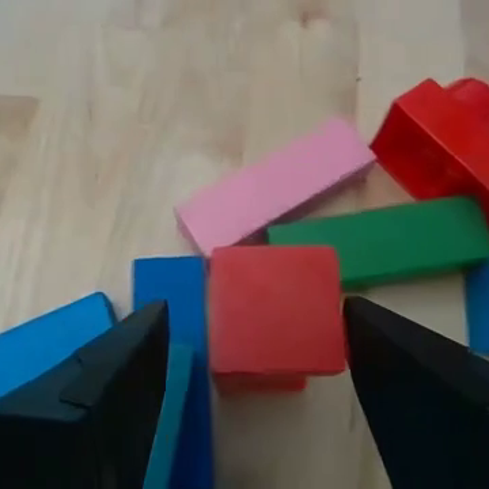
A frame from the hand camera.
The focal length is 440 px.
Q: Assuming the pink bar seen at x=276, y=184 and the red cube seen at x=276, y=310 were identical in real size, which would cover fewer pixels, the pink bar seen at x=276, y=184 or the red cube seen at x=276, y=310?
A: the pink bar
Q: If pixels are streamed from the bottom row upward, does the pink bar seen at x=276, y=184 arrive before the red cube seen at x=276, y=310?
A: no
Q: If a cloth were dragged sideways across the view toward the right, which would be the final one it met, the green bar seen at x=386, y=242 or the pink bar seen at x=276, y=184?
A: the green bar
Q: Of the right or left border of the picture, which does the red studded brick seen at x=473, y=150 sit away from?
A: left
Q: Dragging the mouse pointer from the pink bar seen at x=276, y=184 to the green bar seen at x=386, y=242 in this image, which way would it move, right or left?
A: right
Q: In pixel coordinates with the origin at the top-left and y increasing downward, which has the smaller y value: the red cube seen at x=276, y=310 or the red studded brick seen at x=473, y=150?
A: the red studded brick
